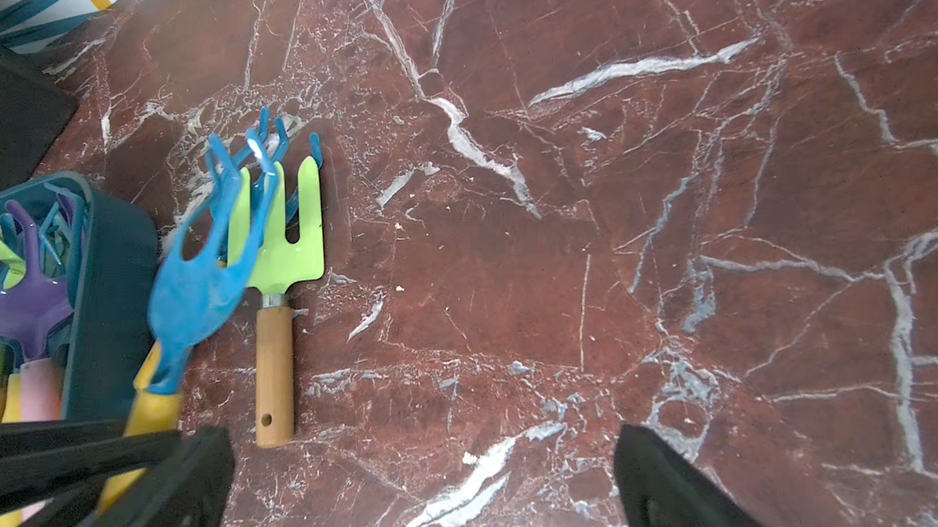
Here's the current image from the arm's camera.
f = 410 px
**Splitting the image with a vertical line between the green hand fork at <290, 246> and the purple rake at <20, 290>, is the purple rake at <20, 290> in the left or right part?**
left

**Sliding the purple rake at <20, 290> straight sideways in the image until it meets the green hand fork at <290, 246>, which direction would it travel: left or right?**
right

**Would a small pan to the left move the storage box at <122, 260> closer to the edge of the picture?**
no

